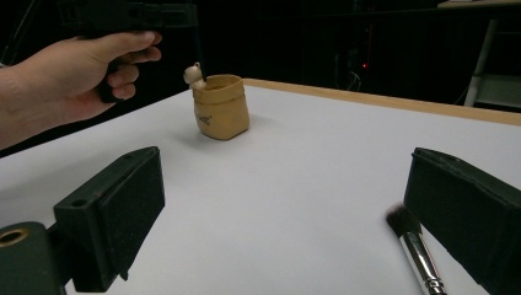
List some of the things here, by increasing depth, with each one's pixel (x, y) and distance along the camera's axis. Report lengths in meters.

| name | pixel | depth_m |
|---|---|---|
| makeup brush | [406, 226] | 0.196 |
| tan pen holder | [220, 107] | 0.365 |

